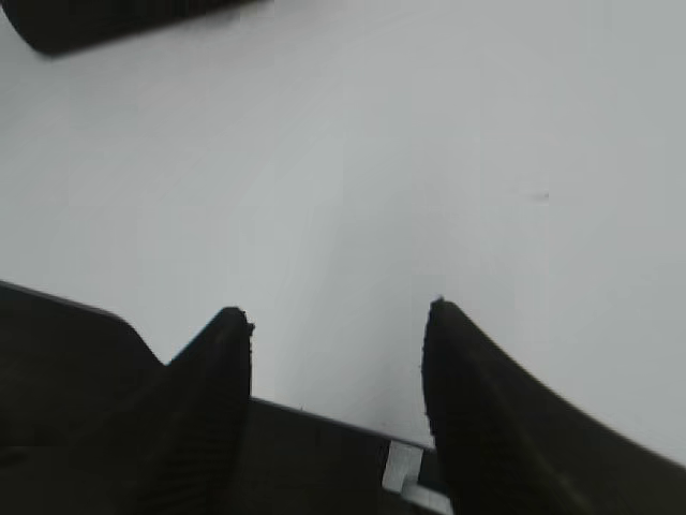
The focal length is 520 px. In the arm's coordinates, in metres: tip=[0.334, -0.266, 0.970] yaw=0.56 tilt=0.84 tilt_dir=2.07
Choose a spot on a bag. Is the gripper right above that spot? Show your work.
Bag: pixel (108, 23)
Going straight down, the gripper lands at: (310, 420)
Offset right in the picture ≈ -0.141 m
Offset up in the picture ≈ 0.255 m
Picture right, in the arm's axes = (cos(yaw), sin(yaw)) = (cos(0.56), sin(0.56)) = (0.847, 0.531)
Picture up, in the arm's axes = (-sin(yaw), cos(yaw)) = (-0.531, 0.847)
Move = offset right × picture right + offset up × picture up = -0.141 × (0.847, 0.531) + 0.255 × (-0.531, 0.847) = (-0.255, 0.141) m
Goal = tip + move = (0.334, -0.266) + (-0.255, 0.141) = (0.079, -0.125) m
Distance to move = √((-0.255)² + 0.141²) = 0.291 m
Lined up (within 0.02 m)? 0.291 ≥ 0.02, so no
